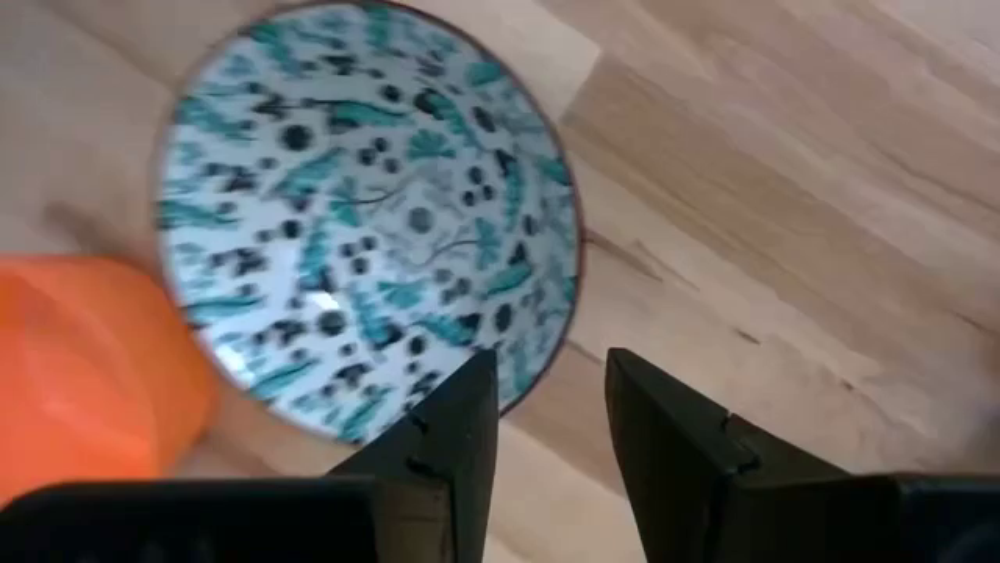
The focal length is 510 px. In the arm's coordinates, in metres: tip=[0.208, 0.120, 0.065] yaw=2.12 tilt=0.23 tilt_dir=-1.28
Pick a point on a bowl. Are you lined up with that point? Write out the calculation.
Bowl: at (367, 211)
Spot straight below the gripper: (572, 326)
Gap right in the picture ≈ -0.077 m
Gap up in the picture ≈ 0.021 m
Picture right, in the arm's axes = (cos(yaw), sin(yaw)) = (cos(2.12), sin(2.12)) = (-0.522, 0.853)
Picture up, in the arm's axes = (-sin(yaw), cos(yaw)) = (-0.853, -0.522)
Move = gap right × picture right + gap up × picture up = -0.077 × (-0.522, 0.853) + 0.021 × (-0.853, -0.522) = (0.022, -0.077) m
New position = tip + move = (0.208, 0.120) + (0.022, -0.077) = (0.230, 0.043) m
Distance to move = √(0.022² + (-0.077)²) = 0.080 m
Lined up (within 0.02 m)? 0.080 ≥ 0.02, so no
